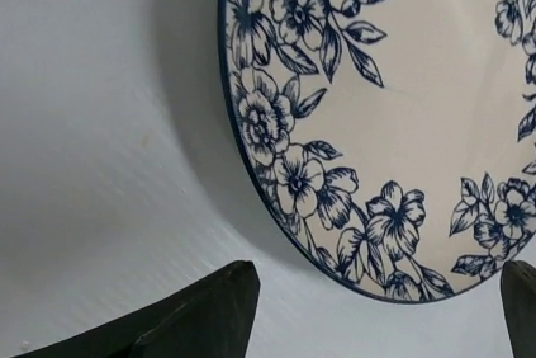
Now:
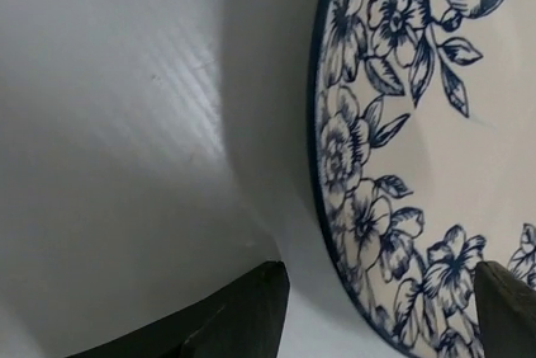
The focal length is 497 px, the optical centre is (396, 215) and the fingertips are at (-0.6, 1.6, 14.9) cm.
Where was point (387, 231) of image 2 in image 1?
[323, 188]
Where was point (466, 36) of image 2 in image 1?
[367, 19]
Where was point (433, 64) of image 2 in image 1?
[341, 45]
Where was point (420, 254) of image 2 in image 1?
[359, 207]
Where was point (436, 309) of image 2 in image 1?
[382, 254]
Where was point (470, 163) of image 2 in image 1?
[394, 126]
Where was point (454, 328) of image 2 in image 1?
[402, 270]
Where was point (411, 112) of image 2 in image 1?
[327, 86]
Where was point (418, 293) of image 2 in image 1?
[362, 241]
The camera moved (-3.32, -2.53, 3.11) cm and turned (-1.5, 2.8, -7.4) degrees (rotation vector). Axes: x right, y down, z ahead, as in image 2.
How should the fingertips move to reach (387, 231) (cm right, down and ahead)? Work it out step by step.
In image 1: (323, 188)
Lens distortion: small
Without the rotation = (323, 188) rotated by (1.5, -2.8, 7.4) degrees = (303, 164)
Disparity in x = 303 - 387 = -84 px
Pixels from centre = 303 - 396 = -93 px
Depth = (focal length * move right - pixels from centre * move ahead) / disparity = (497 * (-3.32) - (-93) * 3.11) / (-84) = (-1650.04 - (-289.23)) / (-84) = -1360.81 / (-84) = 16.2 cm
Right of the camera = (x - centre x) * depth / focal length = (387 - 396) * 16.2 / 497 = -0.3 cm
Down from the camera = (y - centre y) * depth / focal length = (231 - 215) * 16.2 / 497 = 0.5 cm
From the fingertips = (right, down, depth) - fingertips = (-0.3, 0.5, 16.2) - (-0.6, 1.6, 14.9) = (0.3, -1.1, 1.3) cm
Would closing now pinch that exact spot? no
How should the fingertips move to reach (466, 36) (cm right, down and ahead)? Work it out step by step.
In image 1: (367, 19)
Lens distortion: small
Without the rotation = (367, 19) rotated by (1.5, -2.8, 7.4) degrees = (369, 0)
Disparity in x = 369 - 466 = -97 px
Pixels from centre = 369 - 396 = -27 px
Depth = (focal length * move right - pixels from centre * move ahead) / disparity = (497 * (-3.32) - (-27) * 3.11) / (-97) = (-1650.04 - (-83.97)) / (-97) = -1566.07 / (-97) = 16.1 cm
Right of the camera = (x - centre x) * depth / focal length = (466 - 396) * 16.1 / 497 = 2.3 cm
Down from the camera = (y - centre y) * depth / focal length = (36 - 215) * 16.1 / 497 = -5.8 cm
From the fingertips = (right, down, depth) - fingertips = (2.3, -5.8, 16.1) - (-0.6, 1.6, 14.9) = (2.9, -7.4, 1.2) cm
Would closing now pinch that exact spot? no
